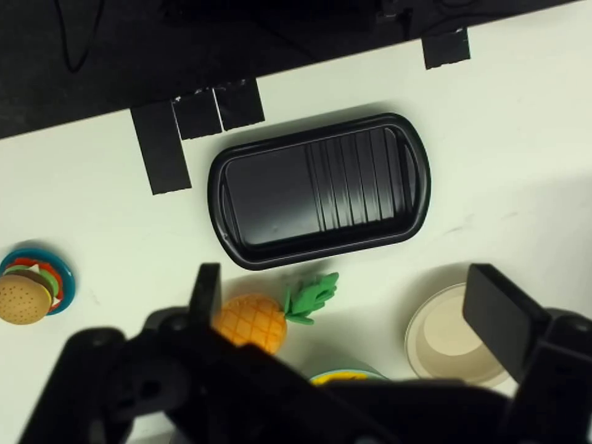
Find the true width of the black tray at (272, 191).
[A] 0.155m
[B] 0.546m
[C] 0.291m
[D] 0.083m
[A] 0.155m
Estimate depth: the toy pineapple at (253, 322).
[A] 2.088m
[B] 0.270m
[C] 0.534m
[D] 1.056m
[C] 0.534m
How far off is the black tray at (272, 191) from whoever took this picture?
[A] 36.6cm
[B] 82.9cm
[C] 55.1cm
[C] 55.1cm
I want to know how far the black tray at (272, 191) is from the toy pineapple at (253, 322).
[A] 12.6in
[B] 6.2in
[B] 6.2in
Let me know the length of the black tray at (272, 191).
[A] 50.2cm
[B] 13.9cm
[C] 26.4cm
[C] 26.4cm
